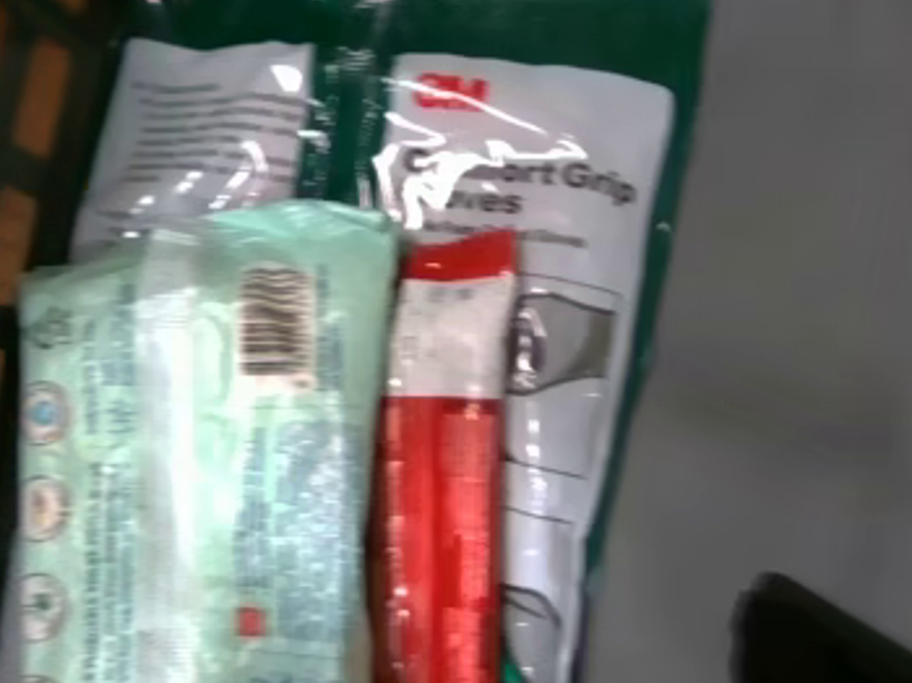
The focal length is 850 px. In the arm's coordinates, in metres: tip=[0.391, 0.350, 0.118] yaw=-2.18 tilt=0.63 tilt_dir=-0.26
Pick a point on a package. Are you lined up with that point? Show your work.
Package: pixel (433, 559)
Spot straight below the gripper: (422, 551)
Error right in the image: about 0.002 m
Error up in the image: about -0.001 m
Image right, in the arm's axes = (cos(yaw), sin(yaw)) = (cos(-2.18), sin(-2.18)) = (-0.572, -0.820)
Image up, in the arm's axes = (-sin(yaw), cos(yaw)) = (0.820, -0.572)
Move = error right * image right + error up * image up = 0.002 * (-0.572, -0.820) + (-0.001) * (0.820, -0.572) = (-0.002, -0.001) m
New position = tip + move = (0.391, 0.350) + (-0.002, -0.001) = (0.389, 0.349) m
Length of the move = sqrt((-0.002)^2 + (-0.001)^2) = 0.002 m
Lined up (within 0.02 m)? 0.002 < 0.02, so yes
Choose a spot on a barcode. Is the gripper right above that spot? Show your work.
Barcode: pixel (277, 288)
Spot straight below the gripper: (422, 551)
Error right in the image: about -0.028 m
Error up in the image: about 0.050 m
Image right, in the arm's axes = (cos(yaw), sin(yaw)) = (cos(-2.18), sin(-2.18)) = (-0.572, -0.820)
Image up, in the arm's axes = (-sin(yaw), cos(yaw)) = (0.820, -0.572)
Move = error right * image right + error up * image up = -0.028 * (-0.572, -0.820) + 0.050 * (0.820, -0.572) = (0.057, -0.006) m
New position = tip + move = (0.391, 0.350) + (0.057, -0.006) = (0.448, 0.344) m
Length of the move = sqrt(0.057^2 + (-0.006)^2) = 0.057 m
Lined up (within 0.02 m)? 0.057 >= 0.02, so no
